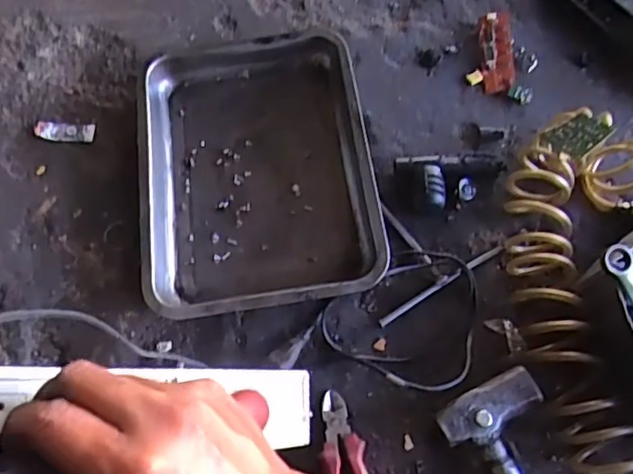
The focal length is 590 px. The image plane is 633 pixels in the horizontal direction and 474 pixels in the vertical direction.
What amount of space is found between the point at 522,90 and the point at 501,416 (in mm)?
422

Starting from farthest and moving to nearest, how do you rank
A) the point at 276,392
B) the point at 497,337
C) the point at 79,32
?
the point at 79,32, the point at 497,337, the point at 276,392

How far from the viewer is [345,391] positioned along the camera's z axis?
626mm

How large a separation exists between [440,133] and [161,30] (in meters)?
0.402

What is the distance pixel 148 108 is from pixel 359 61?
284mm

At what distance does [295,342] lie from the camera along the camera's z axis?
0.632 m

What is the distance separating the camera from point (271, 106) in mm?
753

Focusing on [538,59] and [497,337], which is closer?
[497,337]

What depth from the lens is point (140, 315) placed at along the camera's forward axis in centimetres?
65.8

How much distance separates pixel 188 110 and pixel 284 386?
41.8 centimetres

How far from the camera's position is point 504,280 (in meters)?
0.683

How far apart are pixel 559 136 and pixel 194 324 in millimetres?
458

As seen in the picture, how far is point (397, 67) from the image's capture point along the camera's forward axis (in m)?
0.788

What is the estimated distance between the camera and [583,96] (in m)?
0.789

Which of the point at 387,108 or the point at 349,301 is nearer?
the point at 349,301

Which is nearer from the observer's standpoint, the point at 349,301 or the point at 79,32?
the point at 349,301

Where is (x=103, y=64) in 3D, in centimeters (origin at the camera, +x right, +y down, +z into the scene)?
(-28.4, -23.0, 78.9)

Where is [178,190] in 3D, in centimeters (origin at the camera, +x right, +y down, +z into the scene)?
(-16.5, -5.6, 70.9)

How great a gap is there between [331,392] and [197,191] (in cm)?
28.4

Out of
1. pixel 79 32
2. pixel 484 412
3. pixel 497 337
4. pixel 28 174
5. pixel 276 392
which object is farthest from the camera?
pixel 79 32

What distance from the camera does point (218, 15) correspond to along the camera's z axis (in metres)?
0.819

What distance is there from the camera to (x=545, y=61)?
2.591ft

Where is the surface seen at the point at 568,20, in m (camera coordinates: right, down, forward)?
(0.345, -0.297, 0.816)
